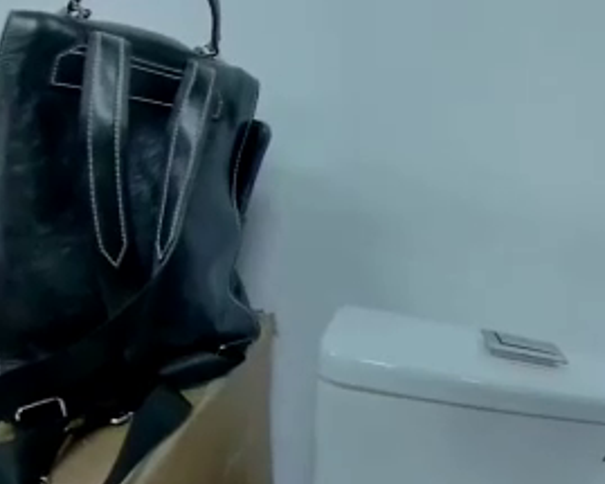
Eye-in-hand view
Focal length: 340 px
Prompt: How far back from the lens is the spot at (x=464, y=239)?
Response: Its depth is about 0.412 m.

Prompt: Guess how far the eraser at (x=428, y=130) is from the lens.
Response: This photo doesn't show any eraser.

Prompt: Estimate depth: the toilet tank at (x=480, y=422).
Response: It's 0.217 m away.

